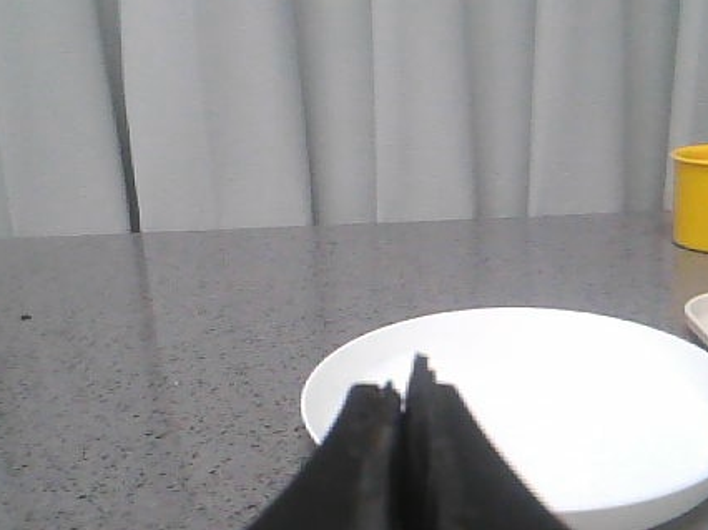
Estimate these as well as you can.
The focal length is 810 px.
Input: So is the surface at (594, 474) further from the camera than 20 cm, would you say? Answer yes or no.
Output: yes
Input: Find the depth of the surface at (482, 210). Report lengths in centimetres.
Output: 72.6 cm
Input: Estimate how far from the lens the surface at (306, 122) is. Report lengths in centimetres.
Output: 71.1 cm
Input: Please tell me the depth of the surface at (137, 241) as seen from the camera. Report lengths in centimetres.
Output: 71.1 cm
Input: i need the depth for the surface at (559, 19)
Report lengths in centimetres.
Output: 66.1 cm
